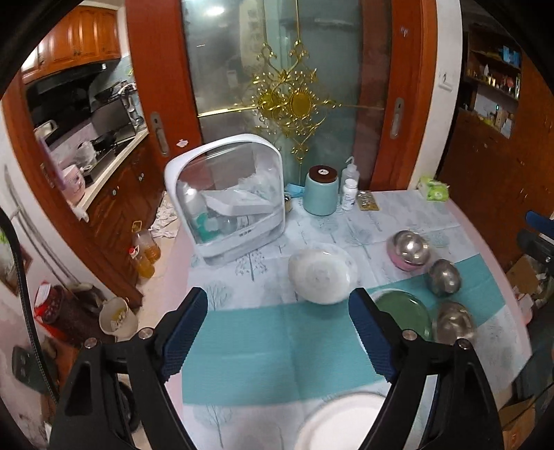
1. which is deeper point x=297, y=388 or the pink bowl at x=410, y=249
pink bowl at x=410, y=249
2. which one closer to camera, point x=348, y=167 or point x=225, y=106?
point x=225, y=106
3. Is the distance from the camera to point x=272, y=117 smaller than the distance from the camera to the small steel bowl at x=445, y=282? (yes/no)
No.
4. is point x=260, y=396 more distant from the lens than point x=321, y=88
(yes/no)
No.
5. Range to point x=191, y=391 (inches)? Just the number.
13.3
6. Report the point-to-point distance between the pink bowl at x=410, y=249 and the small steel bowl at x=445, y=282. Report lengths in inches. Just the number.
5.8
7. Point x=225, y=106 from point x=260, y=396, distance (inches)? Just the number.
28.9
